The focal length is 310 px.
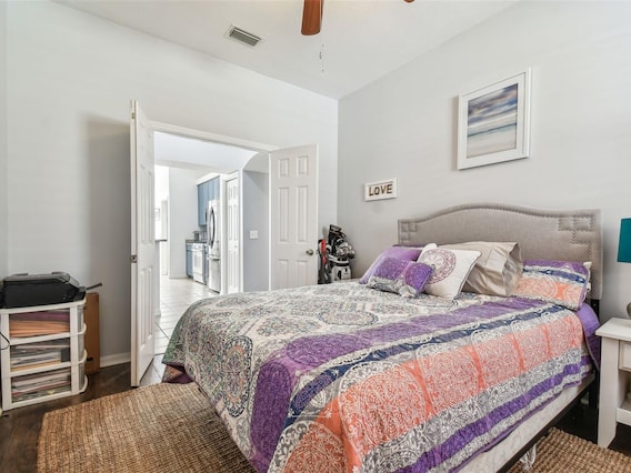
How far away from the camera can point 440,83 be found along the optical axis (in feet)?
10.1

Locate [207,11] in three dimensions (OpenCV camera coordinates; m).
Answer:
(-0.92, -1.93, 2.73)

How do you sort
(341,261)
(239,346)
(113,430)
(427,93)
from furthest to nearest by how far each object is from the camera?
(341,261)
(427,93)
(113,430)
(239,346)

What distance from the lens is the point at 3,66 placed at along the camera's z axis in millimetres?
2404

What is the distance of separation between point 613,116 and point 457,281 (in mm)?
1515

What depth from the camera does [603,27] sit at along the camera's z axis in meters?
2.05

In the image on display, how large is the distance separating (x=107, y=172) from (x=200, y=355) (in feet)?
7.12

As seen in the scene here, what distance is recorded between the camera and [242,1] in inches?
102

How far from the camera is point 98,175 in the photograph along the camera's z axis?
287 centimetres

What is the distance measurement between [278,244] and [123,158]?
1.84m

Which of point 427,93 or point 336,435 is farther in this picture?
point 427,93

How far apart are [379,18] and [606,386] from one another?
3116 mm

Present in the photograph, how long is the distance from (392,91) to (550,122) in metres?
1.79

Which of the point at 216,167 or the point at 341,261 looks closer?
the point at 341,261

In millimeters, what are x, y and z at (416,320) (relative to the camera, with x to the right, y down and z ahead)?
(488, 405, 1493)

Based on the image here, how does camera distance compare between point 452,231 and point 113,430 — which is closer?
point 113,430

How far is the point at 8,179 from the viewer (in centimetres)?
248

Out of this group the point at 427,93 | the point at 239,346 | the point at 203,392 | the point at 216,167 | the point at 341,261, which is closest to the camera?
the point at 239,346

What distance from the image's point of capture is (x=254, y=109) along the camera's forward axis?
12.3ft

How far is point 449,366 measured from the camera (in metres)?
1.08

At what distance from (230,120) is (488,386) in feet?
11.3

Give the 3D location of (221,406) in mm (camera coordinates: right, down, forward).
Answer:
(-396, 723, 1348)

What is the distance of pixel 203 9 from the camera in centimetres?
270
